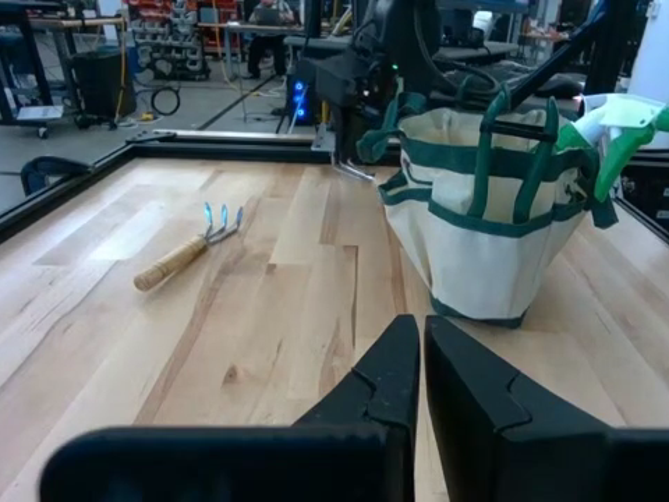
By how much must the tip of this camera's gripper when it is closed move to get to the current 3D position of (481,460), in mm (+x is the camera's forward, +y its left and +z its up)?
(-45, 0, -11)

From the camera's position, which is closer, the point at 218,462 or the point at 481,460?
the point at 218,462

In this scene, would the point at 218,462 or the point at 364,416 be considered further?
the point at 364,416

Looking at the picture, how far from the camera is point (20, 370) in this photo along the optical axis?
0.977 ft

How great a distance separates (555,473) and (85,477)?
41 mm

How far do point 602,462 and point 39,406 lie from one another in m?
0.315

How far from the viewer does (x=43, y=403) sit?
277 millimetres

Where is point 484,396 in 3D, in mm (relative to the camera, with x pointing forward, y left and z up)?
(64, -22, -22)

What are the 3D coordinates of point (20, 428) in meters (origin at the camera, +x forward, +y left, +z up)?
(0.262, 0.170, -0.097)

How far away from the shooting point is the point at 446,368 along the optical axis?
0.079 m

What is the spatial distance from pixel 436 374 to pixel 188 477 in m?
0.059

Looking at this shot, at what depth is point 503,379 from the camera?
0.069 m

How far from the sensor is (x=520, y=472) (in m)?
0.050

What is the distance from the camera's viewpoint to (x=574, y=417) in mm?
56

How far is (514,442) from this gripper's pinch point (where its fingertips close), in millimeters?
56

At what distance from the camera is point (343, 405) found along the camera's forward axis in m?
0.063

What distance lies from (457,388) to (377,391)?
0.016 m

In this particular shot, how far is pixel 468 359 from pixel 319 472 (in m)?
0.049

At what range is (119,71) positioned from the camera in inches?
126.28

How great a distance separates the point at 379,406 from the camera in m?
0.062

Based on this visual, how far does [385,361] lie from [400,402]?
0.59 inches

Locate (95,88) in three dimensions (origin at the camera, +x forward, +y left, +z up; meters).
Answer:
(3.234, 1.616, 1.105)
